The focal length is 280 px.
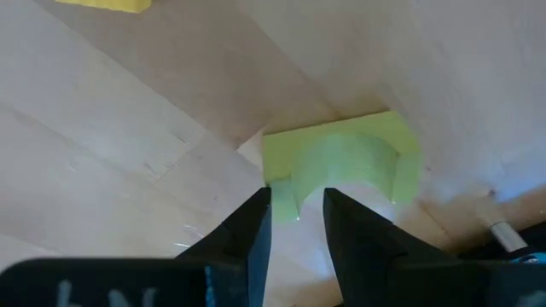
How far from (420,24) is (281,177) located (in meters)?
0.077

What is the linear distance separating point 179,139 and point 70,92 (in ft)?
0.152

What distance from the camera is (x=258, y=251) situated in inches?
2.65

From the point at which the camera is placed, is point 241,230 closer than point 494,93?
Yes

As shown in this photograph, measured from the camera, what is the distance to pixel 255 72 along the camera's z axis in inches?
4.29

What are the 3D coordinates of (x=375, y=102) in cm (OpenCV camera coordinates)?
(4.5, -2.2, 12.0)

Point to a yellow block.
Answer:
(104, 4)

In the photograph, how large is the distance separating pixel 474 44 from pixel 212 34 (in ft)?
0.330

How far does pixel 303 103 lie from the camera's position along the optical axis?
0.390ft

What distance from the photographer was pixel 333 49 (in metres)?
0.105

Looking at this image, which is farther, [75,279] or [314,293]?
[314,293]

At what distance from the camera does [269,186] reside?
108 millimetres

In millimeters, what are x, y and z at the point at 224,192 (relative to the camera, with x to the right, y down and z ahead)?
(-27, 22, 153)

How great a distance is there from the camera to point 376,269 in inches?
2.38

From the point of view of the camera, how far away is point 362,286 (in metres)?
0.068

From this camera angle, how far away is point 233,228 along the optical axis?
0.069m

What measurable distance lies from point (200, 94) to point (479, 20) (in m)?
0.110

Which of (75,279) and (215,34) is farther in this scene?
(215,34)

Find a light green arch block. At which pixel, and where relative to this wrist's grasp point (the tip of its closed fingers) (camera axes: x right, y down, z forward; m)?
(342, 166), offset (0.022, -0.012, 0.020)
